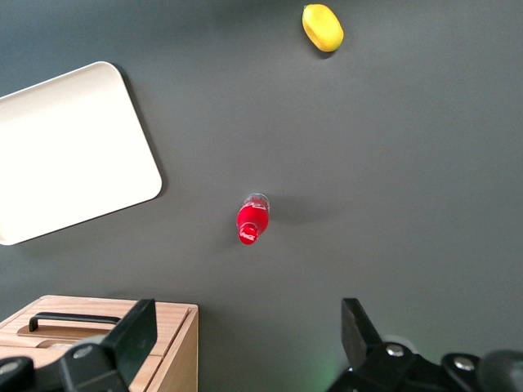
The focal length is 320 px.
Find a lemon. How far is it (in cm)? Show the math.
Location: (322, 27)
Edges: (307, 36), (337, 18)
Apparent size = √((337 - 307)² + (36 - 18)²) = 35 px
Physical size ≈ 5.7 cm
Depth = focal length · physical size / apparent size = 320 · 5.7 / 35 = 52.1 cm
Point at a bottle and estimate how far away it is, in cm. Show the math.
Location: (254, 218)
Edges: (236, 219), (269, 219)
Apparent size = 269 - 236 = 33 px
Physical size ≈ 5.3 cm
Depth = focal length · physical size / apparent size = 320 · 5.3 / 33 = 51.4 cm
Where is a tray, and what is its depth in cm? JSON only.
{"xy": [69, 150], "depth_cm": 60.6}
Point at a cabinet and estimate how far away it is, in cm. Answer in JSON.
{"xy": [172, 320], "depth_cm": 61.5}
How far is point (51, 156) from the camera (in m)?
0.61
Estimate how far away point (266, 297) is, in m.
0.66
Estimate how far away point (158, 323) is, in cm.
60.5
